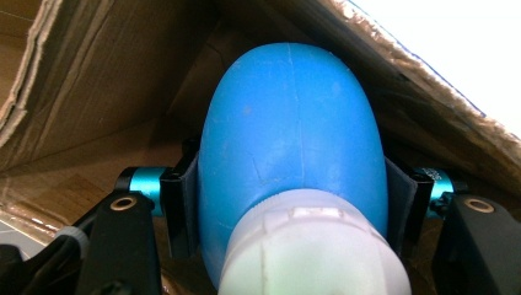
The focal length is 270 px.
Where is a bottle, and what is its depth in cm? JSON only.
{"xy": [294, 184], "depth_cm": 7.3}
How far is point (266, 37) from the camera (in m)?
0.186
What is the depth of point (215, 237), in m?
0.080
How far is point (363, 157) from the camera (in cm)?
8.1
